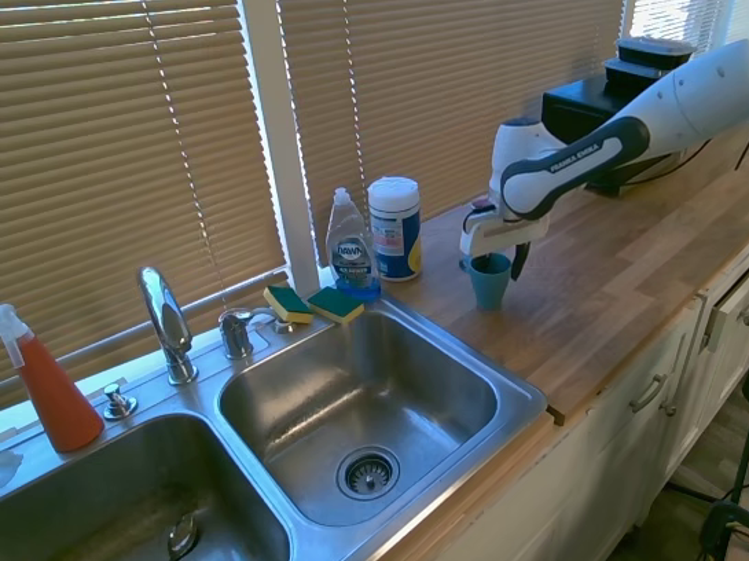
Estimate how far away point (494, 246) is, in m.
1.07
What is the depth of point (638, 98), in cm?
78.8
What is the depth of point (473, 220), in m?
1.02
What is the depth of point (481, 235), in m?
1.04
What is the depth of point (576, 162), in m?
0.82
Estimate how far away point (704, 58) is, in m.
0.73
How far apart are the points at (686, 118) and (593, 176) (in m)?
0.14
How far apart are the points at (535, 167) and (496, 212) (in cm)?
18.9
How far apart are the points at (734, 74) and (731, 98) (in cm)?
2.9
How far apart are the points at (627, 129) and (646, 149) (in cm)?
4.0
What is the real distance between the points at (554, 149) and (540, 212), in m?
0.13
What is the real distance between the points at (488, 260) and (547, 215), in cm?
14.9
